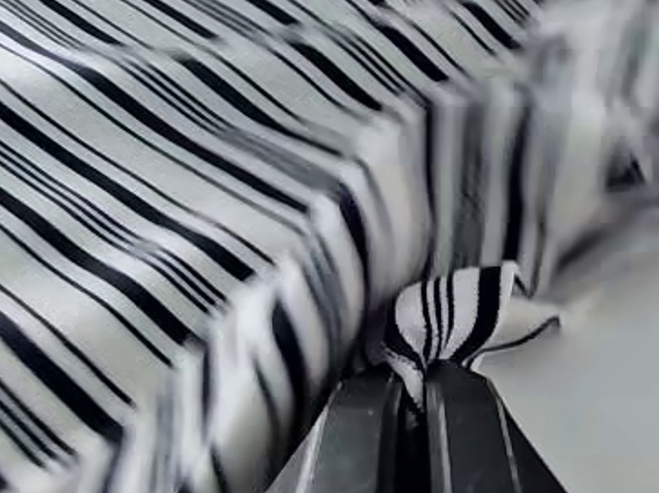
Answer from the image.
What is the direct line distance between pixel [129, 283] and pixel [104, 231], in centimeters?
2.0cm.
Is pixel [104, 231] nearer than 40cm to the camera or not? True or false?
True.
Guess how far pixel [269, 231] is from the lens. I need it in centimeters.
13.8cm.
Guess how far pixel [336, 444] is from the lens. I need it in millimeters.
68mm.
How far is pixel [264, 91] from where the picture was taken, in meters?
0.172m.
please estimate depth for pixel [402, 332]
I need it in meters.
0.094m.
